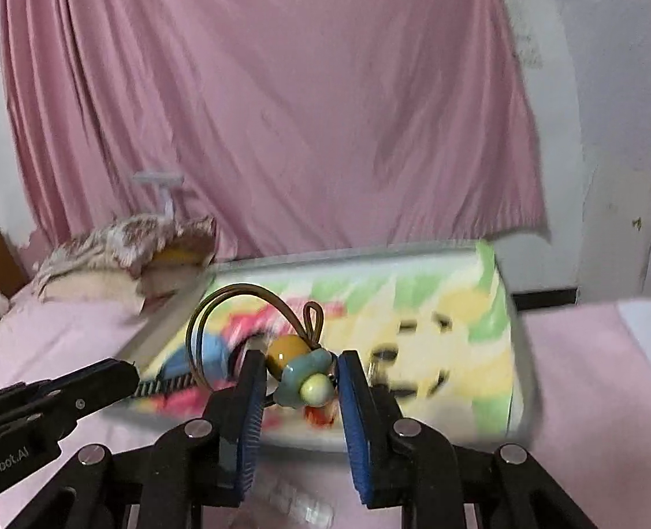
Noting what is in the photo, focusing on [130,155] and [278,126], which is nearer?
[278,126]

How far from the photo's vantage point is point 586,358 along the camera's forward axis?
0.212 m

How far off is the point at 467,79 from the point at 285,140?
2.177 ft

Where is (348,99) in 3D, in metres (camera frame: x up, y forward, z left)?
(0.546, 1.092, -0.083)

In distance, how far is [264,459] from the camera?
20.9cm

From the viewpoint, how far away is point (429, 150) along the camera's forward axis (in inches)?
43.81

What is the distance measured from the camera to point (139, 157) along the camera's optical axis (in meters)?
1.337

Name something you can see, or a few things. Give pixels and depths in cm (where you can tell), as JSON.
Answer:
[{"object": "white clip", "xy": [306, 504], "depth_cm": 17.5}, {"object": "small clear ring", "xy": [243, 522]}]

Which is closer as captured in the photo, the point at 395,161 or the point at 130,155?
the point at 395,161

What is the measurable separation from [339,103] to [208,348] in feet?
3.404

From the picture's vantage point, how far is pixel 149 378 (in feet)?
0.765

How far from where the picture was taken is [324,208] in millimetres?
1296

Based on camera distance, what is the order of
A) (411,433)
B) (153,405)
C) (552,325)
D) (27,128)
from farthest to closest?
(27,128), (552,325), (153,405), (411,433)

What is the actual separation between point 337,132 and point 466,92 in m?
0.461

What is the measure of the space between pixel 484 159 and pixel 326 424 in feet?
3.551

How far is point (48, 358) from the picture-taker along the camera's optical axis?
381 mm

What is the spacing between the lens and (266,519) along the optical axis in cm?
16.8

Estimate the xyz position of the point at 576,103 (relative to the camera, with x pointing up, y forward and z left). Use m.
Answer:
(0.553, 0.904, -0.873)
